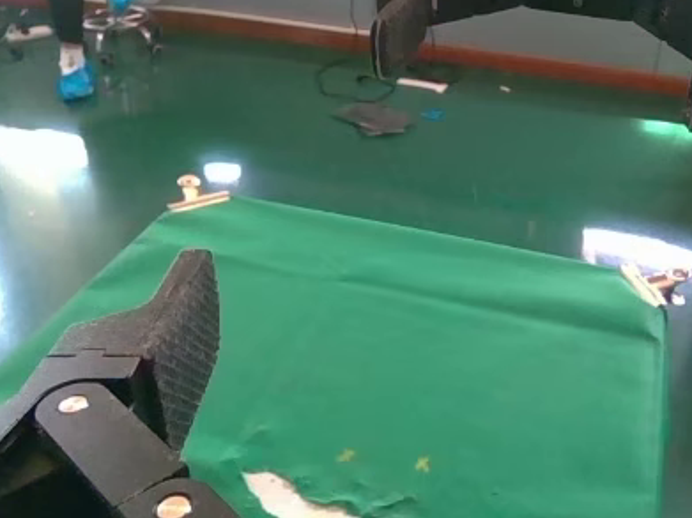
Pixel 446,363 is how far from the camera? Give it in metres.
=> Around 0.725 m.
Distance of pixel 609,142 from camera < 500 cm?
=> Yes.
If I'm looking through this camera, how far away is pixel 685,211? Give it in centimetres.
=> Around 226.6 cm.
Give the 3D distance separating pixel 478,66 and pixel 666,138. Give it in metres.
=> Around 0.923 m.
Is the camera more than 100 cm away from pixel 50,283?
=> Yes.
